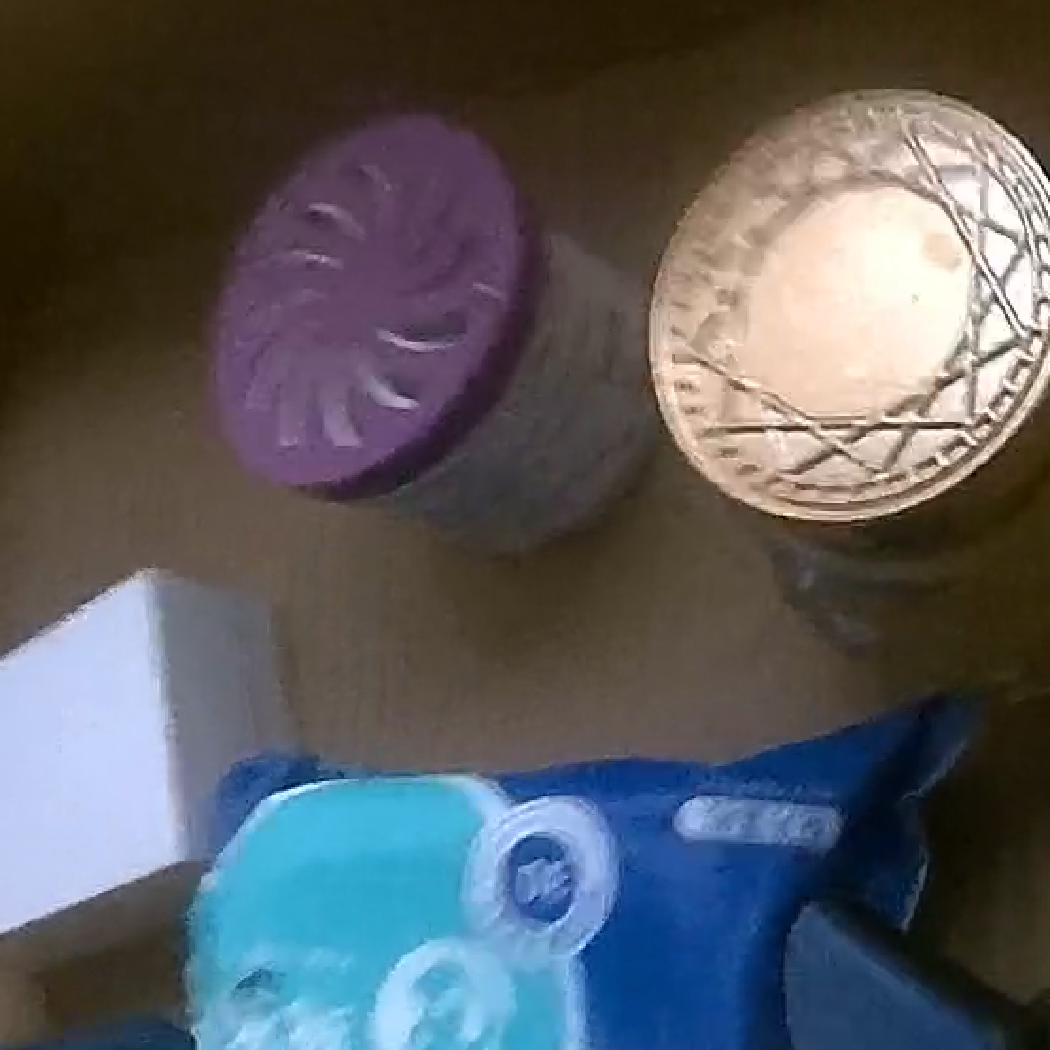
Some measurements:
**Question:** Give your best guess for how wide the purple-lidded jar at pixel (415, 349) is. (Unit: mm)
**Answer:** Something like 57 mm.

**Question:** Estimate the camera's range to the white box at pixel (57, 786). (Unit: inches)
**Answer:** About 11.0 in from the camera.

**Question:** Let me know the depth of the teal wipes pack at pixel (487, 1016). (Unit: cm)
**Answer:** 17.1 cm.

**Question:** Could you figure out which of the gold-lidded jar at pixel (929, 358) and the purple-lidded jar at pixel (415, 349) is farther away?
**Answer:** The purple-lidded jar, I'd say.

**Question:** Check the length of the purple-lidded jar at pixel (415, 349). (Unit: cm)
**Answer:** I'd say 8.0 cm.

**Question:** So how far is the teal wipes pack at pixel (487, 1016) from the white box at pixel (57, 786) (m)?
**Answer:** Around 0.134 m.

